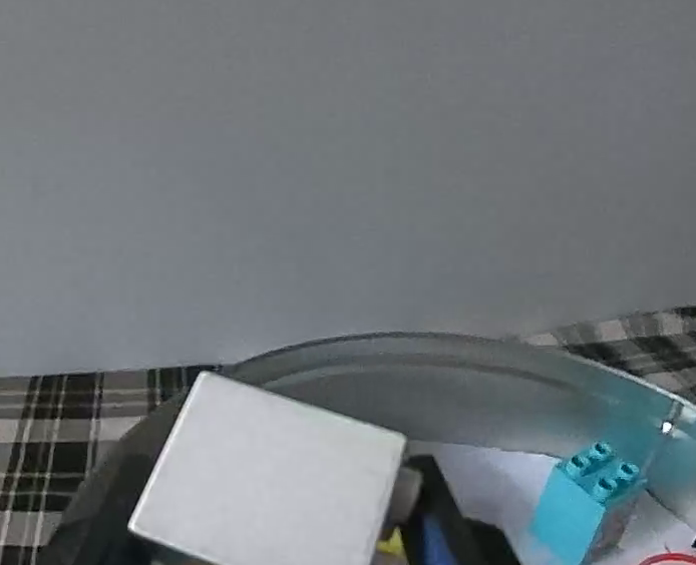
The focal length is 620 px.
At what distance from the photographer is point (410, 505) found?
0.329 ft

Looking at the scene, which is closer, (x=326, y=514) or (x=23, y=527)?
(x=326, y=514)

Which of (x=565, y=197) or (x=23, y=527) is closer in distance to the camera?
(x=23, y=527)

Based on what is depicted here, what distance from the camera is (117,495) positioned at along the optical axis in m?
0.09

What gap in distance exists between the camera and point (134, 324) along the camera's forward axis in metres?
0.34

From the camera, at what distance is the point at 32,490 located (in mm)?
242

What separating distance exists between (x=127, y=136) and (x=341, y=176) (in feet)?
0.39

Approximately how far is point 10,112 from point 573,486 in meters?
0.31

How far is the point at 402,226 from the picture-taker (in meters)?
0.36

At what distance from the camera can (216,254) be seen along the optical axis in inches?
13.19

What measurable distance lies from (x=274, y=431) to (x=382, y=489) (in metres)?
0.02

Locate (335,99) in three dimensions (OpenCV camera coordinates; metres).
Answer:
(-0.005, -0.098, 0.320)

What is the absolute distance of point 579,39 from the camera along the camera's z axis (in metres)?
0.35

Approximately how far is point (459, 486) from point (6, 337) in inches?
10.16

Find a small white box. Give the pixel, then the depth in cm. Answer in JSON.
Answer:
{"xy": [272, 509], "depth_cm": 9.0}

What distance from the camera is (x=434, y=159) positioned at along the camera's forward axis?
352mm

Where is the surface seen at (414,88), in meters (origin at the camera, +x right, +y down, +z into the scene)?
(0.039, -0.108, 0.331)

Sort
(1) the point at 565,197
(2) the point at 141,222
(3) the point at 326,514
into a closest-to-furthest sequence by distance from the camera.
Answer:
(3) the point at 326,514 → (2) the point at 141,222 → (1) the point at 565,197
